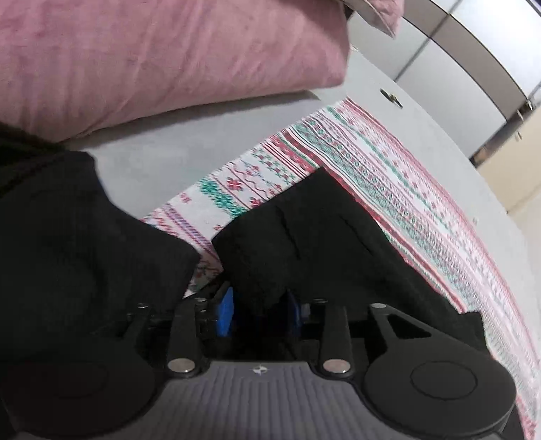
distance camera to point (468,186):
72.6 centimetres
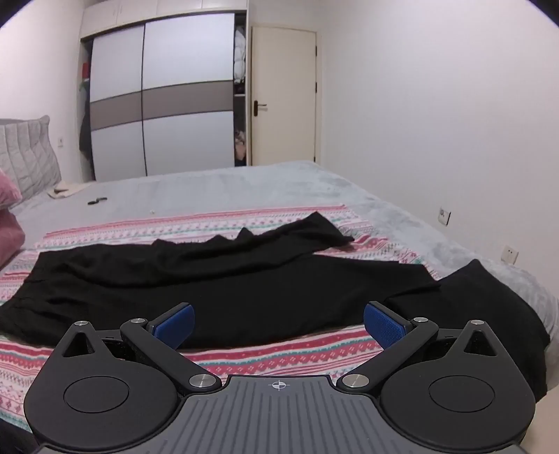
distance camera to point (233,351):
33.6 centimetres
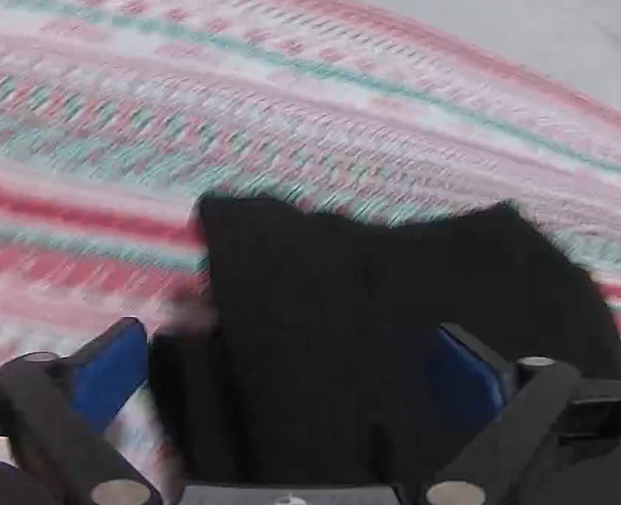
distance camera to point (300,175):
29.4 centimetres
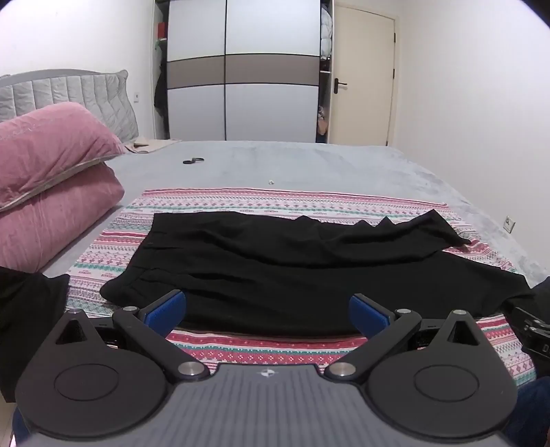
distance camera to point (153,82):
189.3 centimetres
